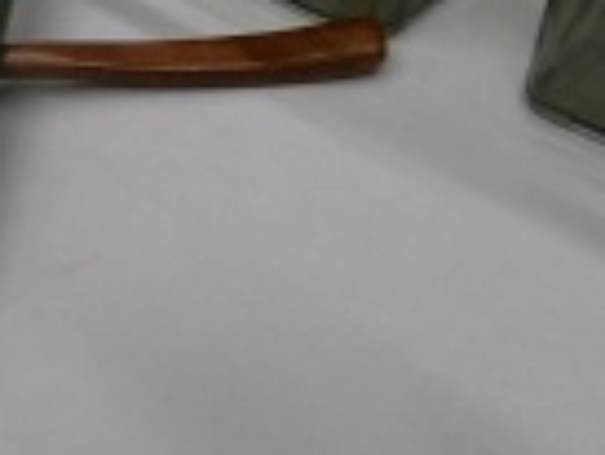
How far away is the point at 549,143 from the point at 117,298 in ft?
0.325

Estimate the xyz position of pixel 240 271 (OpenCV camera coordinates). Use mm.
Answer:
(-13, 9, 193)

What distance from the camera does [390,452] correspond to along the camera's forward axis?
16.6 cm

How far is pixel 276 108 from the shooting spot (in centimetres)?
22.9

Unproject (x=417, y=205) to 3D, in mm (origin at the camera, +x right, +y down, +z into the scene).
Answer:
(22, -4, 208)

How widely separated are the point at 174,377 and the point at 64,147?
70 mm

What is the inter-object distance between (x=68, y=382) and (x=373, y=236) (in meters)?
0.068

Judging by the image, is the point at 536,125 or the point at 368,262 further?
the point at 536,125

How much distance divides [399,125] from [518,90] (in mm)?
30

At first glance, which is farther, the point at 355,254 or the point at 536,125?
the point at 536,125

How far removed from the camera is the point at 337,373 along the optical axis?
177mm

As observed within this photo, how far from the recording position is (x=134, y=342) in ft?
0.587

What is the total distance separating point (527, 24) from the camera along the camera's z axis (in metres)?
0.255

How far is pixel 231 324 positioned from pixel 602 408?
0.211 feet

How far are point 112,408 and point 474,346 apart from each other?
66 mm

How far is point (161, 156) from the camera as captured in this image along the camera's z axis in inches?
8.51

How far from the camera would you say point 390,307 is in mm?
188

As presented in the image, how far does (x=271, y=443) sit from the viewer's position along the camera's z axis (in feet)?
0.542

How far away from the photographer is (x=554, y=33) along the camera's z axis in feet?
0.725

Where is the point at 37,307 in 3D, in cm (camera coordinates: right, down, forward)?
(-5.2, 1.5, 18.3)
